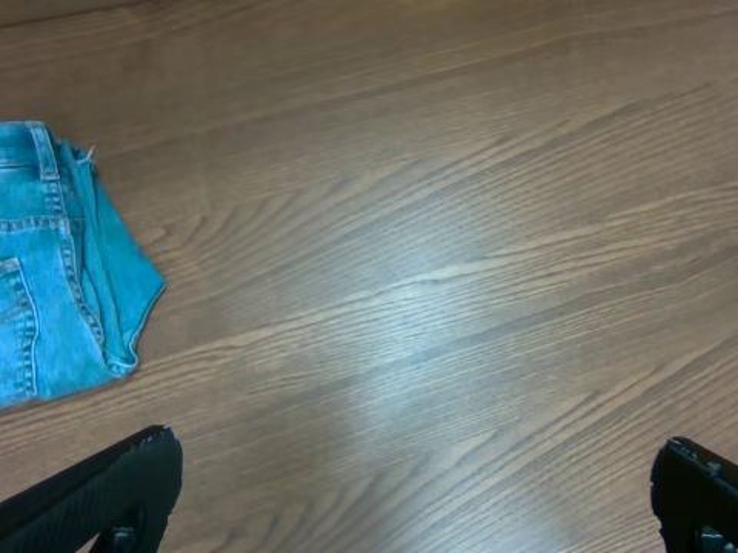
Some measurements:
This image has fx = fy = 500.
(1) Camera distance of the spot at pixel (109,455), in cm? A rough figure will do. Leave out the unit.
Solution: 8
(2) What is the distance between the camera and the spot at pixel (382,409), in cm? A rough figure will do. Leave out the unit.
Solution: 47
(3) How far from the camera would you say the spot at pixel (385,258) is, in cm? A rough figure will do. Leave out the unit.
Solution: 50
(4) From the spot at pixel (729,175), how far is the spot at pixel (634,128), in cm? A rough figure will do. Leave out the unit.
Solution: 12
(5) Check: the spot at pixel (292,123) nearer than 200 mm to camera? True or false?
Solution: false
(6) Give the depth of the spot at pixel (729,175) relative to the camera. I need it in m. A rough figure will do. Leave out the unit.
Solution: 0.53
